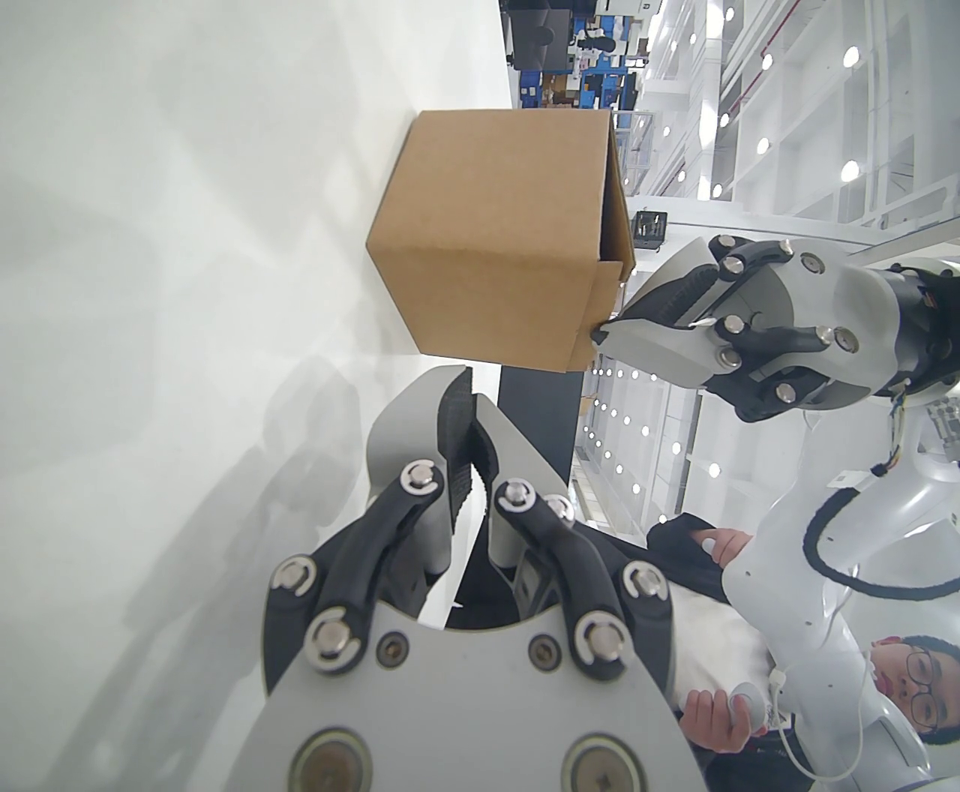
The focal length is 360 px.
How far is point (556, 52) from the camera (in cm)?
353.0
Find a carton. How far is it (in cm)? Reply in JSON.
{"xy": [495, 247], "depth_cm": 12.1}
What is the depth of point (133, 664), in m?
0.06
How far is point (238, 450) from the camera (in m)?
0.08
